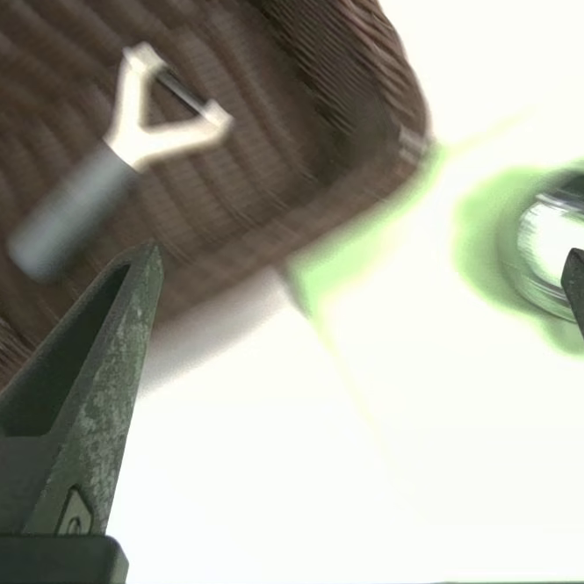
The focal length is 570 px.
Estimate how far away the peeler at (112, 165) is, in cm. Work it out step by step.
Physical span ≈ 14.4 cm
Edges: (23, 270), (183, 84)
Apparent span = sqrt((183 - 23)^2 + (270 - 84)^2) = 245 px
Distance from the camera = focal length * physical span / apparent span = 570 * 14.4 / 245 = 33.5 cm
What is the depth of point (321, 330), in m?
0.319
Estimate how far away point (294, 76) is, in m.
0.325
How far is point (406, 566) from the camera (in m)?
0.306
